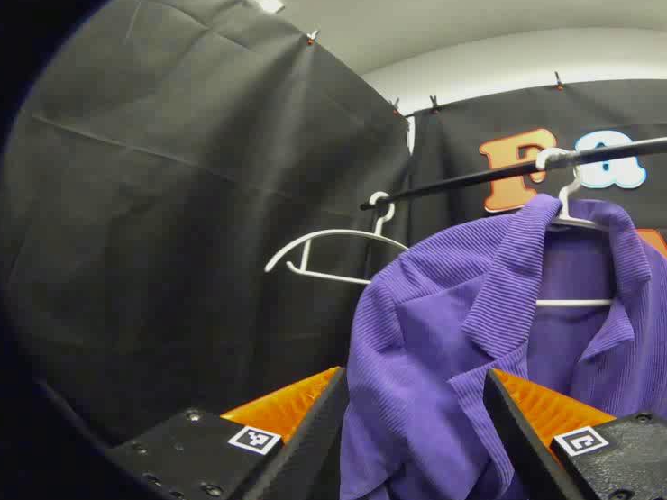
How far into the scene is the spot at (x=418, y=391), counting from the camera in centimetres? 20.1 cm.
Nearer to camera: the spot at (x=470, y=111), or the spot at (x=434, y=349)? The spot at (x=434, y=349).
Please tell me the depth of the spot at (x=386, y=89) as seen from the camera. Measure in centimetres. 217.1 cm.
